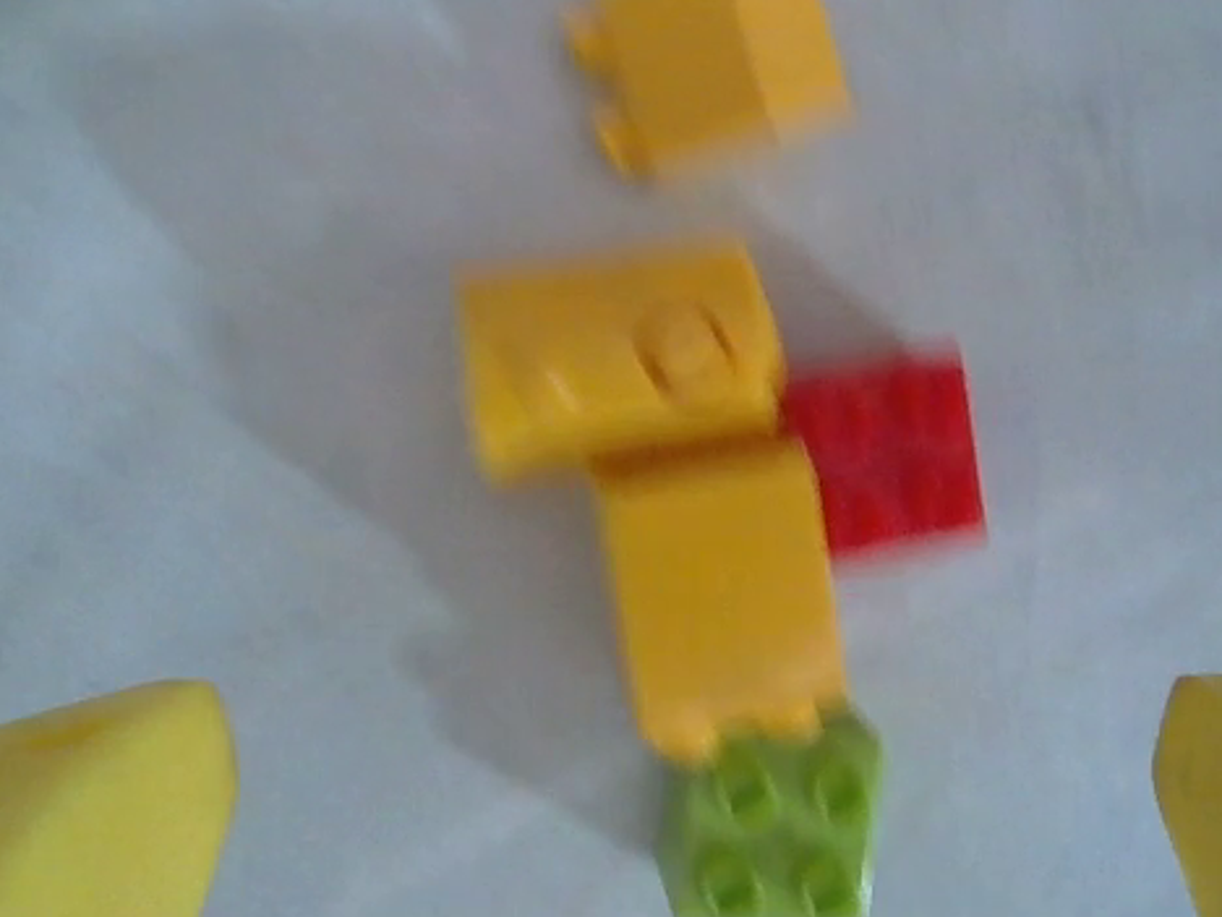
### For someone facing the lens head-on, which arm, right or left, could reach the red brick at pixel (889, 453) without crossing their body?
left

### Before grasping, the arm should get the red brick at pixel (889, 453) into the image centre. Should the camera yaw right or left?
right

